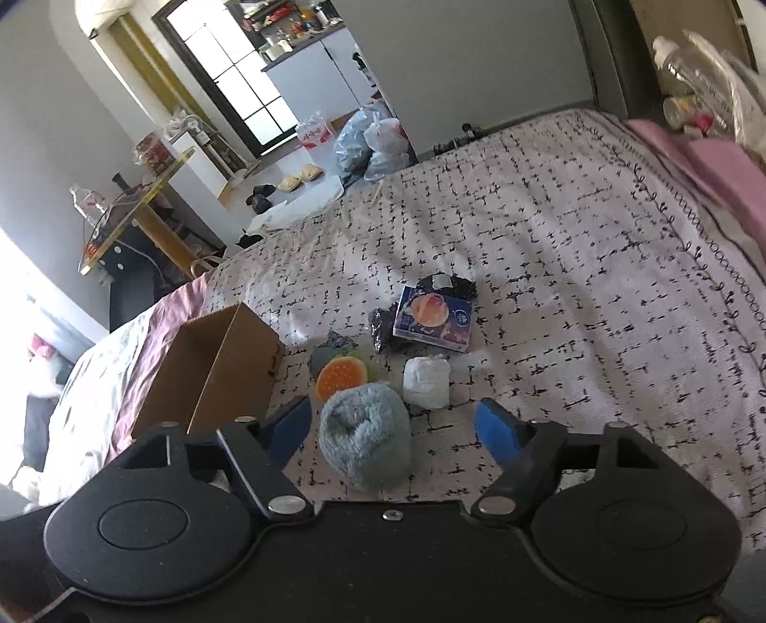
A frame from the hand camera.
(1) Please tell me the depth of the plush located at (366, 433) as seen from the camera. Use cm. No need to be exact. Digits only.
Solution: 26
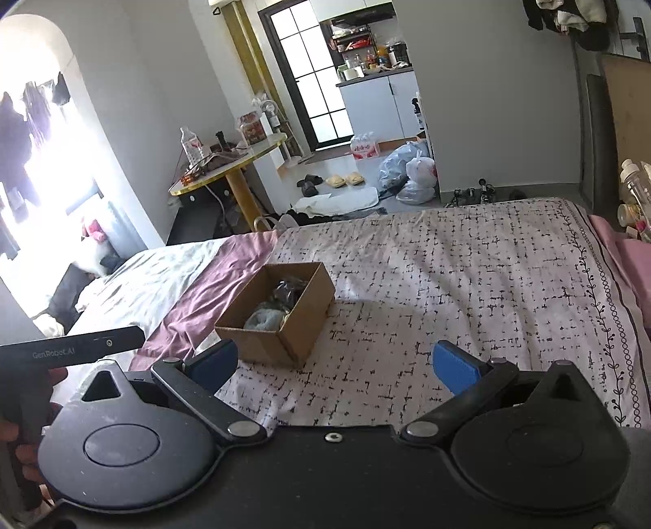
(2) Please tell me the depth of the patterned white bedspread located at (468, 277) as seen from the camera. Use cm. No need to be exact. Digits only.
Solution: 55
